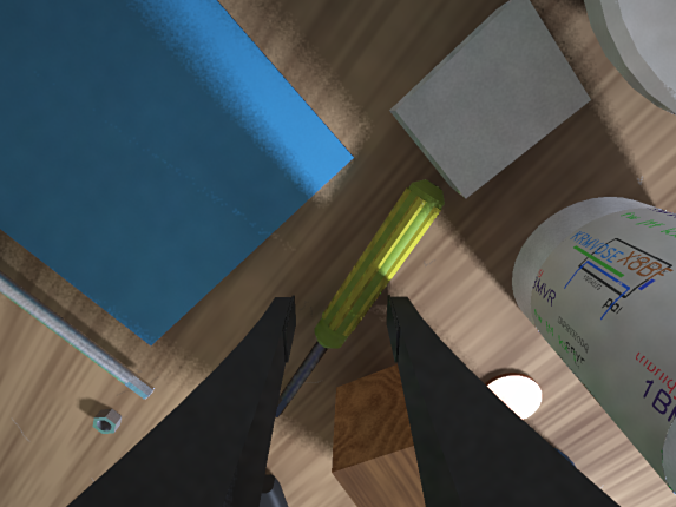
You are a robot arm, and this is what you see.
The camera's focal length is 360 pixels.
- What's the depth of the coin @ [517, 393] in this frame?
1: 5.8 in 2: 2.9 in 3: 1.4 in 4: 11.7 in
- 1
- Distance of the nut @ [106, 421] from the lens?
1: 2.8 in 2: 6.4 in 3: 4.2 in
- 2
- What's the distance from my viewpoint to the screwdriver @ [369, 276]?
1: 14.8 in 2: 4.7 in 3: 2.6 in 4: 8.3 in
- 2
- Which is farther away in this picture, the block @ [379, 454] or pixel [67, 456]?
1: the block @ [379, 454] 2: pixel [67, 456]
- 2
- Need depth of pixel [18, 354] from the camera.
1: 17.1 in 2: 3.5 in 3: 10.1 in 4: 6.0 in
- 4
- Camera-to-tile @ [129, 136] range?
1: 6.4 in 2: 3.2 in 3: 4.5 in
- 3
- am i right that pixel [26, 6] is further from camera than pixel [12, 249]
1: Yes 2: No
- 2
- How far does pixel [89, 224] lie from the point of view of this shot?
1: 1.4 in 2: 2.7 in 3: 4.9 in
- 3
